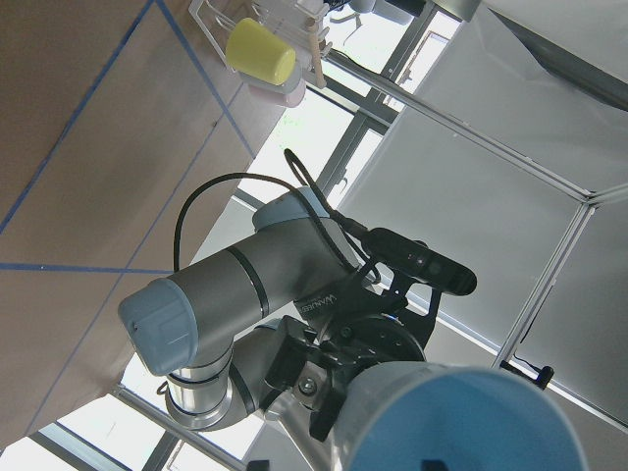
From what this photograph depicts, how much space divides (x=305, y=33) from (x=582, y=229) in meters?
1.067

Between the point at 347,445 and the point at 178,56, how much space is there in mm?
653

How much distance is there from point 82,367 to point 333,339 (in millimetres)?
871

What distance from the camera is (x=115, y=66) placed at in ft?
1.889

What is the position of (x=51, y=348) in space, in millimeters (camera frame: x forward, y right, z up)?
(830, -479, -202)

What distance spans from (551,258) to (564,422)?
1254 mm

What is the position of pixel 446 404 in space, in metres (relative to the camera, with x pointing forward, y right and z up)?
(0.220, 0.064, -0.080)

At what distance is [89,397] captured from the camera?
3.824ft

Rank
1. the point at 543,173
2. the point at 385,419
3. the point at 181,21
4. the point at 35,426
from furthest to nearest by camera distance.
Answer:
the point at 543,173 → the point at 35,426 → the point at 181,21 → the point at 385,419

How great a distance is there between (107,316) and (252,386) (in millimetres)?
525

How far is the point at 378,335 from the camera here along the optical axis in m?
0.355

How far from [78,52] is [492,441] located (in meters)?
0.546

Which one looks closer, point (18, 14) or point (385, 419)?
point (385, 419)

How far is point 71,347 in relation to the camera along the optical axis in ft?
2.970

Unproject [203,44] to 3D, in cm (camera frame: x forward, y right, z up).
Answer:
(74.4, -18.1, 31.6)

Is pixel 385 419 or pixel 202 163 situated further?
pixel 202 163

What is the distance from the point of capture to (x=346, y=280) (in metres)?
0.438

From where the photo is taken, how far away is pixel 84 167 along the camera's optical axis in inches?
24.86

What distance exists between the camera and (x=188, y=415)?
21.06 inches

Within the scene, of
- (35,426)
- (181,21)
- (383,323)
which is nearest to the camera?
(383,323)

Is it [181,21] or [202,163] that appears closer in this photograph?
[181,21]

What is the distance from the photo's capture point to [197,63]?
0.760m

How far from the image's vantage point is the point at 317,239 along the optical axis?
0.462m
